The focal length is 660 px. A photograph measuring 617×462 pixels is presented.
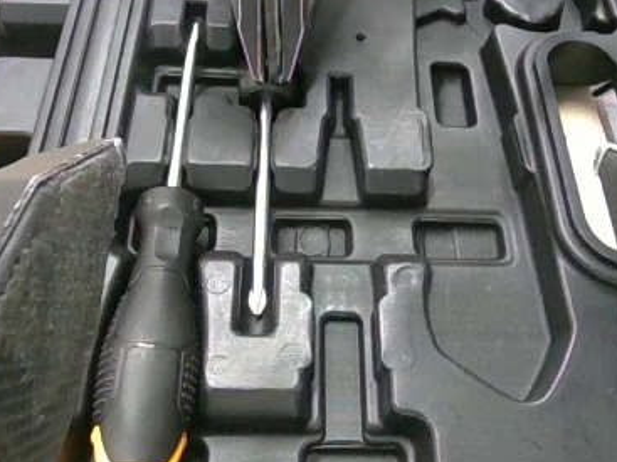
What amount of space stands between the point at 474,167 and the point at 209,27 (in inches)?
4.03

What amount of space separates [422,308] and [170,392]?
2.73 inches

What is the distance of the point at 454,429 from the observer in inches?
6.51

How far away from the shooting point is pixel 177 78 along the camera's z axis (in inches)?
8.81

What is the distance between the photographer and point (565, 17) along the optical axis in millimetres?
250

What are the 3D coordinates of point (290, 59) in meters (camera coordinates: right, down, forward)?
(-0.006, -0.054, 0.204)

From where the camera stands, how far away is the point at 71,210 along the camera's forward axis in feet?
0.262

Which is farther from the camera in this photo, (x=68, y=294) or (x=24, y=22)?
(x=24, y=22)

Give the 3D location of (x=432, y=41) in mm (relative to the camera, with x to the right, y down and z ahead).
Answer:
(47, -72, 244)

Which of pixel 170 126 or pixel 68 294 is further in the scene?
pixel 170 126

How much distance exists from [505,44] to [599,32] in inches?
1.74

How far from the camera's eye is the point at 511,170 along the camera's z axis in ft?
0.694

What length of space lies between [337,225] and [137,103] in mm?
75

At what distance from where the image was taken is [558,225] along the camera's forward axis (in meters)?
0.191

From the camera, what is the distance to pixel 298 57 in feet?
0.674

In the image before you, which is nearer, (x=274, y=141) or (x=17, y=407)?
(x=17, y=407)

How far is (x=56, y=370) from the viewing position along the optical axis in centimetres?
7.5

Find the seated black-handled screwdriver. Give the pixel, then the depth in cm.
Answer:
(153, 335), 16.6 cm
